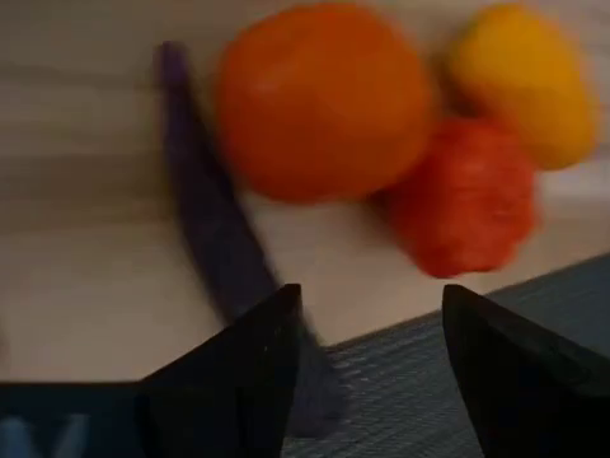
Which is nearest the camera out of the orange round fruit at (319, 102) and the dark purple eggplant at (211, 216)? the orange round fruit
